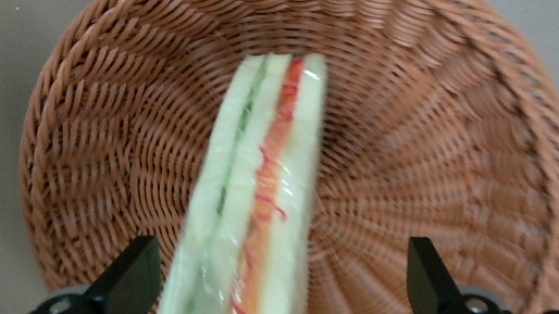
Looking at the image, how far left or right of the fingertips is the sandwich seen at column 252, row 211? Give it in inches.
Answer: 0.6in to the left
What is the forward (approach-axis) distance from the jaw tips to the sandwich seen at column 252, row 211?
(A) 1.0in (B) 0.6in
Answer: (B) 0.6in
on the wrist cam picture how far up or down is the sandwich seen at column 252, row 211 from where the fingers aim
Give it in inches.
Answer: 0.3in up
